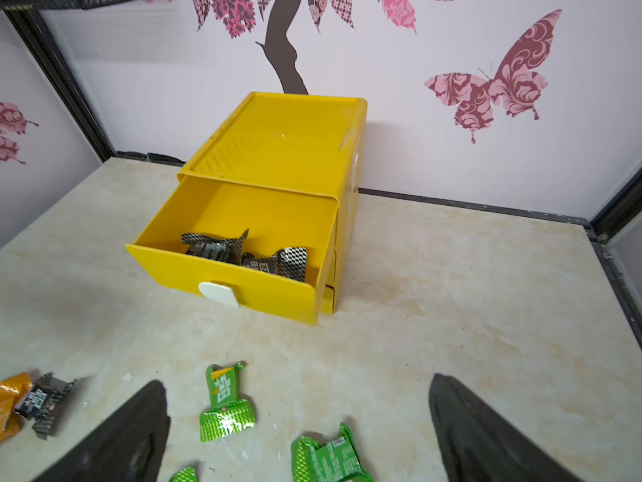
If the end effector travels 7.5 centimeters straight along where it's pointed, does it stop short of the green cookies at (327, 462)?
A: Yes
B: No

A

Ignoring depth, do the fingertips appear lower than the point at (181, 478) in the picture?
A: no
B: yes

A

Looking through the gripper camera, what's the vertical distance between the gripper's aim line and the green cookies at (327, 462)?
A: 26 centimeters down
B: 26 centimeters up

A

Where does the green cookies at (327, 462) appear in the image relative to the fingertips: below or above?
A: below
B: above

A

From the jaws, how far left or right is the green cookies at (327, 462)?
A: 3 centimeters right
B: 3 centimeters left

A

